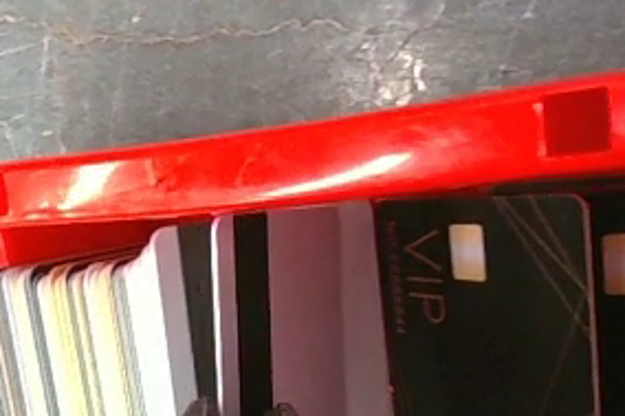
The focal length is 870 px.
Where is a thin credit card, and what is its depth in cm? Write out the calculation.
Position in the image: (487, 291)
Endpoints: (394, 392), (592, 378)
Apparent span = √((592 − 394)² + (392 − 378)²) = 198 px
Physical span ≈ 3.8 cm
Depth = focal length × physical span / apparent span = 870 × 3.8 / 198 = 16.7 cm
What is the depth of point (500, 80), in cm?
17.2
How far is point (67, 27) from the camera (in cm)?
21.9
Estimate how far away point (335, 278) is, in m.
0.158
